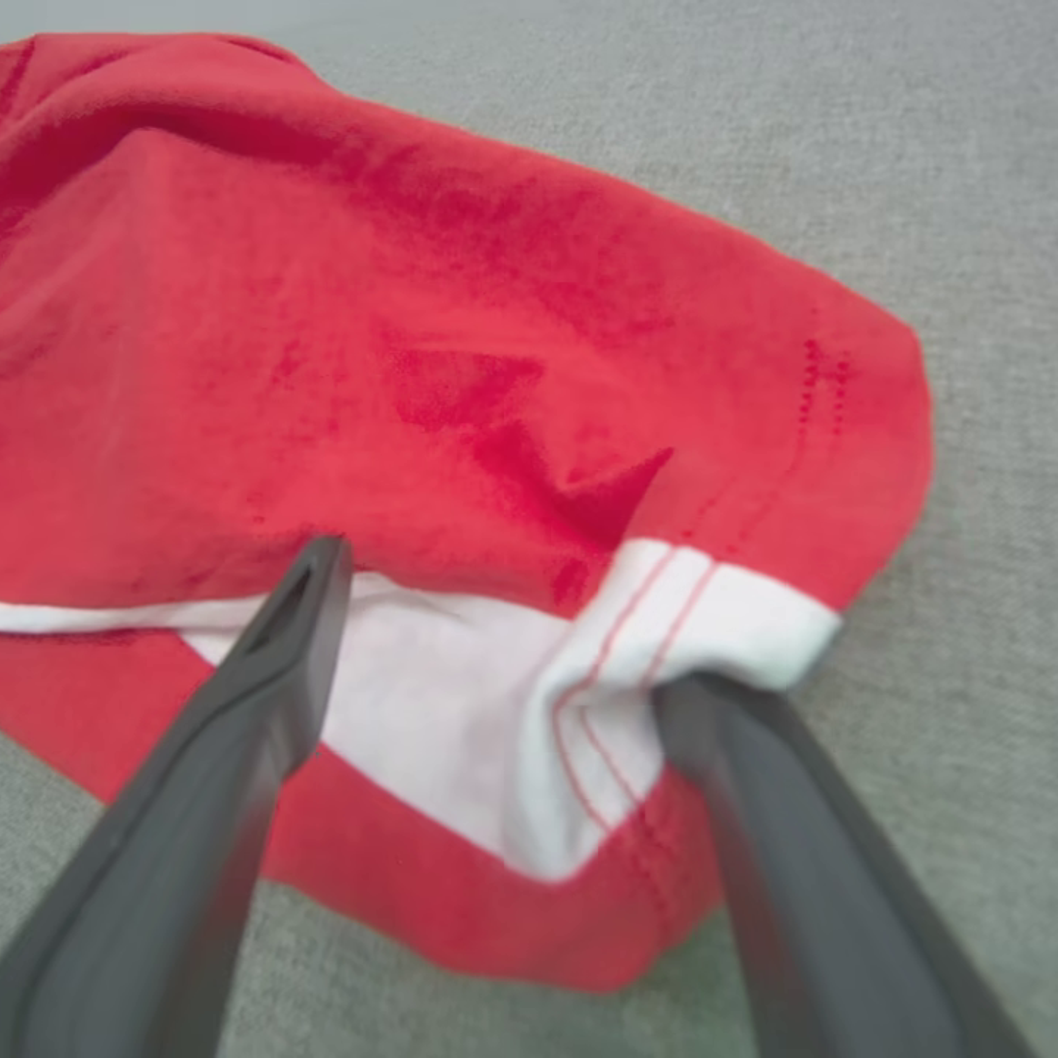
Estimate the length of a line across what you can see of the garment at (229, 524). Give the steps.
Real size ≈ 14.2 cm
Endpoints: (97, 795), (427, 120)
Apparent size = sqrt((427 - 97)^2 + (795 - 120)^2) = 751 px
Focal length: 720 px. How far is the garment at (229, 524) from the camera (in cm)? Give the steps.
Depth = focal length * real size / apparent size = 720 * 14.2 / 751 = 13.6 cm
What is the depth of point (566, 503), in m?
0.11
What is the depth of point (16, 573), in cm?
14.7
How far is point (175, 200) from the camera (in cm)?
14.8
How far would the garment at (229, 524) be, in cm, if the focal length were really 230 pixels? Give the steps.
Depth = focal length * real size / apparent size = 230 * 14.2 / 751 = 4.3 cm
